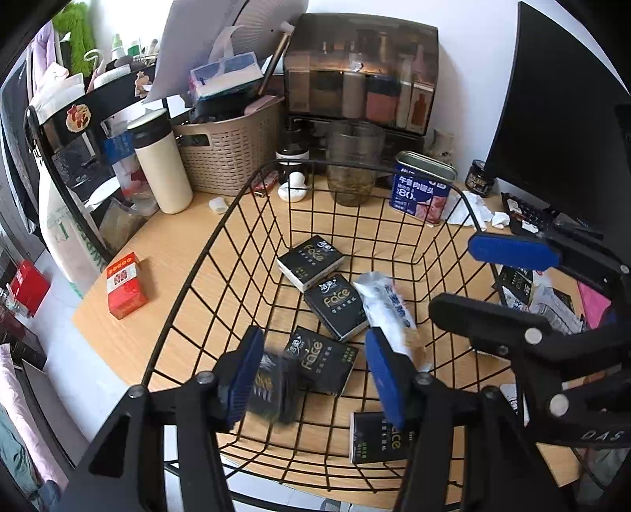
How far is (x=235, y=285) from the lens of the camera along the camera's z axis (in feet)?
0.907

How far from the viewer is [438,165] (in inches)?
12.23

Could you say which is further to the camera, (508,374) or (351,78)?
(351,78)

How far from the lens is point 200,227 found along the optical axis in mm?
341

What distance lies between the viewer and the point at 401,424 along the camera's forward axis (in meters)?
0.062

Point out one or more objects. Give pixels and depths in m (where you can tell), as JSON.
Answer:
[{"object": "blurred black Face tissue pack", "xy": [272, 388], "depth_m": 0.172}, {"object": "cream flask", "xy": [162, 166], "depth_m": 0.294}, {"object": "glass jar", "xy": [353, 166]}, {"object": "black wire basket", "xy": [247, 190]}, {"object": "blue meat tin", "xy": [422, 189], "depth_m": 0.311}, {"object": "red box", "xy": [124, 286], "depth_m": 0.243}]

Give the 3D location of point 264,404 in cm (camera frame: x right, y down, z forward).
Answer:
(-3.8, 10.9, 16.8)

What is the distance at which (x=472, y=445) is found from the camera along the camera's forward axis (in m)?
0.049

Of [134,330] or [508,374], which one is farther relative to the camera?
[134,330]

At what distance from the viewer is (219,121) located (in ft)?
0.890

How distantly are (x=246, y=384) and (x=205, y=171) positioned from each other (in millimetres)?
372

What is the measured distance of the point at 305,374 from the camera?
7.44 inches

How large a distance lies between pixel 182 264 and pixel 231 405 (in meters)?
0.278

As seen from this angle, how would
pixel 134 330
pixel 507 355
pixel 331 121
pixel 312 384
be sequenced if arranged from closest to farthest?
pixel 507 355
pixel 312 384
pixel 134 330
pixel 331 121

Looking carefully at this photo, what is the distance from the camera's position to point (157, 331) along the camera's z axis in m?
0.233

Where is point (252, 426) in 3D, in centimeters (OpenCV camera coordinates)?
(-5.4, 14.2, 17.9)

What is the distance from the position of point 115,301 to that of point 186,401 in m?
0.267

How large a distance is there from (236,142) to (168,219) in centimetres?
17.7
